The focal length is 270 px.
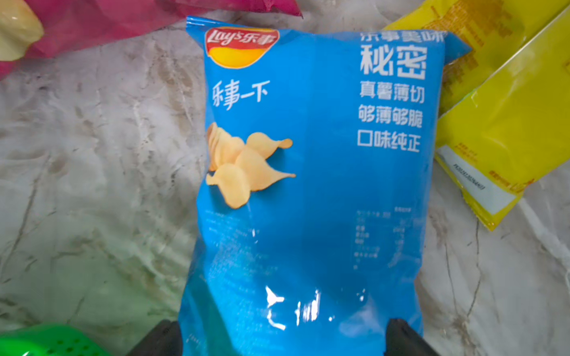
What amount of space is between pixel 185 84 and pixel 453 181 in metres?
0.22

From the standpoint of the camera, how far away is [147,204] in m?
0.20

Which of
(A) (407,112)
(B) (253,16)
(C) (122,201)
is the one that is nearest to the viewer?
(A) (407,112)

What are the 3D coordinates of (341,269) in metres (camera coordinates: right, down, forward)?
(0.027, 0.040, 0.129)

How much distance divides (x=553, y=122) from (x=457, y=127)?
0.153 ft

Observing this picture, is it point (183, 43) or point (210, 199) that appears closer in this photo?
point (210, 199)

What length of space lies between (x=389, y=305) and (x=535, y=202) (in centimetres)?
17.4

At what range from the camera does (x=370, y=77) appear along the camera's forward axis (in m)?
0.13

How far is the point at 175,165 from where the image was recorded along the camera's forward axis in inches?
8.09

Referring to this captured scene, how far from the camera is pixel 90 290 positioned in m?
0.19

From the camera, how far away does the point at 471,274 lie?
0.21 m

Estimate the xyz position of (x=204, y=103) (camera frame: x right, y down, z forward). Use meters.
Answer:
(-0.064, -0.054, 0.212)

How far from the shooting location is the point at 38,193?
7.84 inches

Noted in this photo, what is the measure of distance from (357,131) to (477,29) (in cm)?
10.4

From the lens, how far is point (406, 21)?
0.19 m

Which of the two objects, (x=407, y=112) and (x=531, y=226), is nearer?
(x=407, y=112)

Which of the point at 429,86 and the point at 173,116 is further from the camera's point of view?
the point at 173,116

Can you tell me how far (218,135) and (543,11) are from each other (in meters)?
0.17

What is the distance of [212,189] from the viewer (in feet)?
0.47

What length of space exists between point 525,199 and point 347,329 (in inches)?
7.37

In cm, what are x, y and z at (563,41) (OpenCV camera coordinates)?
(13.5, -6.2, 13.2)

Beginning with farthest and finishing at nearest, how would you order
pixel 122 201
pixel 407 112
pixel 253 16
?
pixel 253 16 → pixel 122 201 → pixel 407 112

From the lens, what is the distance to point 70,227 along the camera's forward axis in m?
0.20
